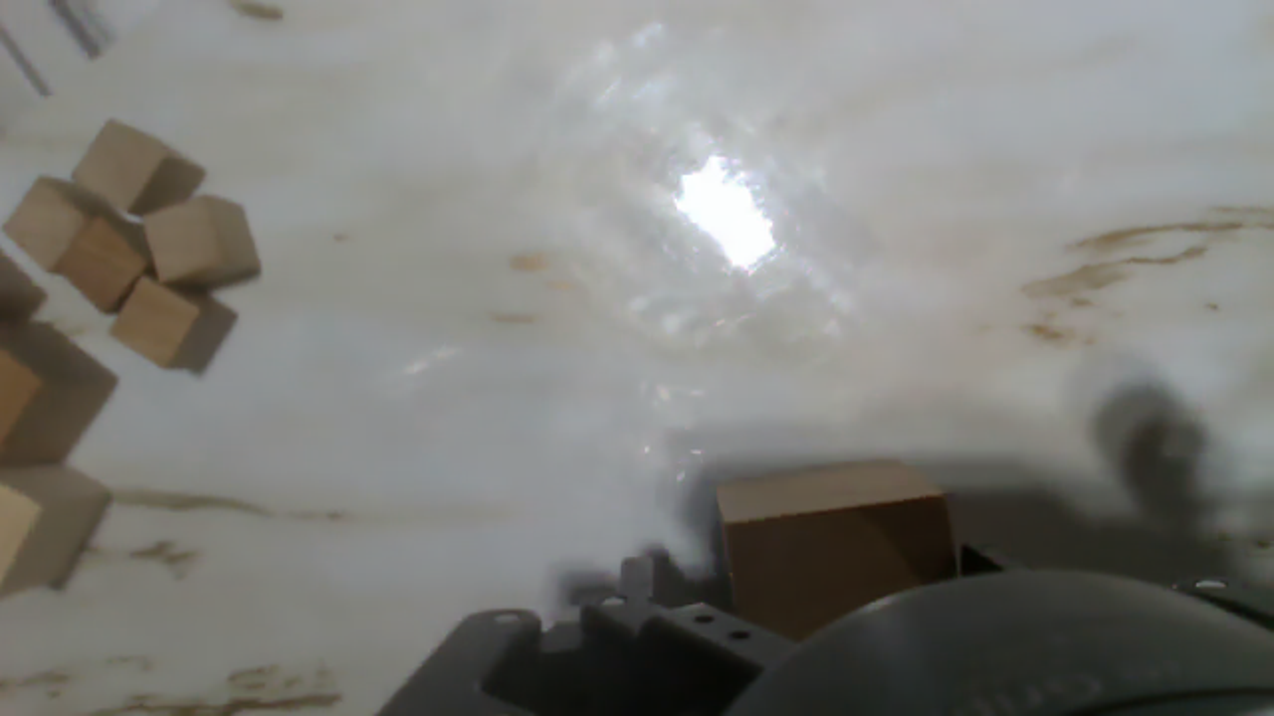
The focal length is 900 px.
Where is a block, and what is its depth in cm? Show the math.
Position in the image: (839, 528)
Opposite edges: (729, 566), (951, 528)
Size in pixels = sqrt((951 - 729)**2 + (566 - 528)**2) = 225 px
True size ~ 4.7 cm
Distance from the camera = focal length * true size / size in pixels = 900 * 4.7 / 225 = 18.8 cm
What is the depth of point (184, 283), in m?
0.248
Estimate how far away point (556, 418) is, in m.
0.256
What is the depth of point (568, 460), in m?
0.256
